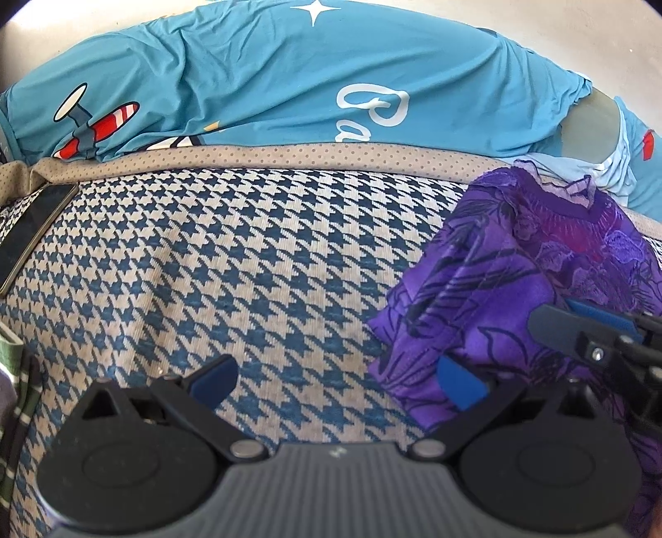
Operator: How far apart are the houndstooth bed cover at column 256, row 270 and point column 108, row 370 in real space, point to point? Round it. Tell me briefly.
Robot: Around 0.13 meters, point to point.
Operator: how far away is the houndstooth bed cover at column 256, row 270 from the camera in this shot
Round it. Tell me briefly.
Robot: Roughly 0.22 meters.
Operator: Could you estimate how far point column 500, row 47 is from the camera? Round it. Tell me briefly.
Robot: Around 0.24 meters.
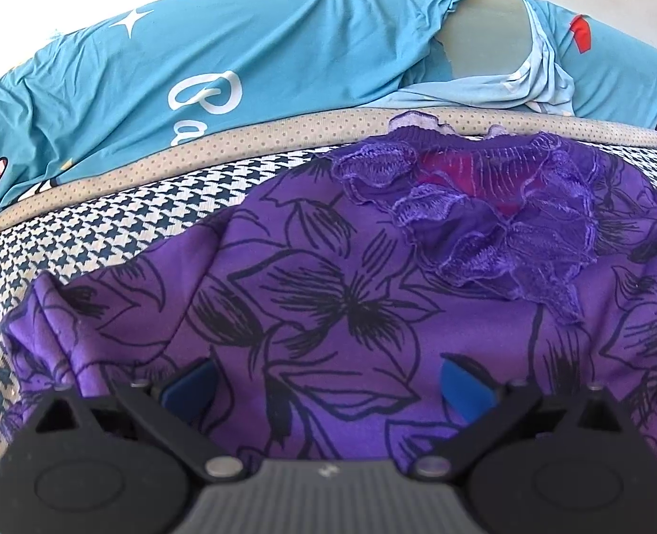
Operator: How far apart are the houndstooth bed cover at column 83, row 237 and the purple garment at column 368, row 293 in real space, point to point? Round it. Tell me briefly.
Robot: Around 0.25 meters, point to point.
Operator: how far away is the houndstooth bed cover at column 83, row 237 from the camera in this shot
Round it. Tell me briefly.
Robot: Roughly 0.26 meters.
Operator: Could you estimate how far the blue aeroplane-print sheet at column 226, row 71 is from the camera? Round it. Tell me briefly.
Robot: Around 0.29 meters.
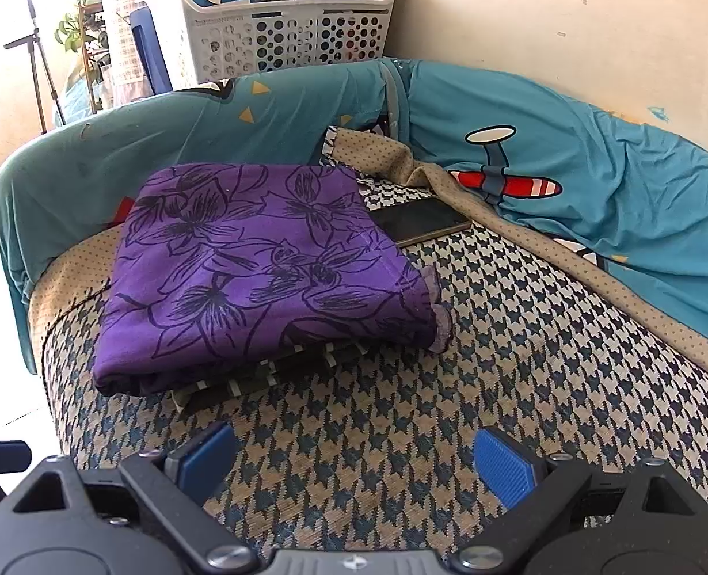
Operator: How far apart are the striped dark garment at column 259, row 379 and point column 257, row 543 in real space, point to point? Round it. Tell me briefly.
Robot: Around 0.13 meters, point to point.
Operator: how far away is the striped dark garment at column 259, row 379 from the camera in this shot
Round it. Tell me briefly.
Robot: Roughly 0.32 meters.
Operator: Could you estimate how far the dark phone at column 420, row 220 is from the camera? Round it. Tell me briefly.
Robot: Around 0.50 meters.
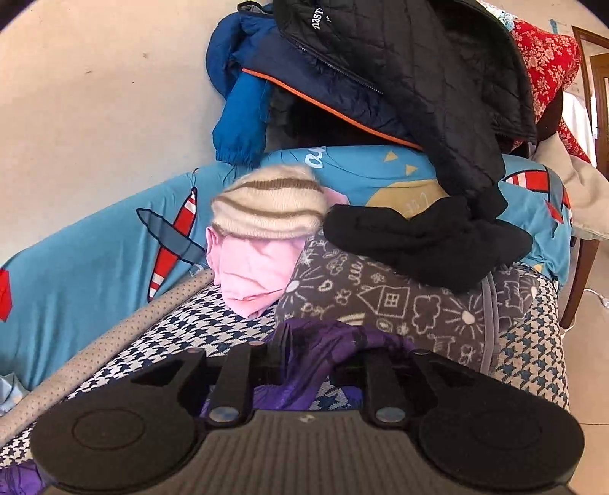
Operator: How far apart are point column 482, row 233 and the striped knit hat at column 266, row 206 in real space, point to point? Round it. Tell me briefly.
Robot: Around 0.29 meters, point to point.
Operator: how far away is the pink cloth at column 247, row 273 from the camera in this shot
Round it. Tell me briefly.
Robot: Roughly 0.38 meters.
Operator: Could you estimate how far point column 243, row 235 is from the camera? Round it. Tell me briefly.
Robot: Around 0.42 meters.
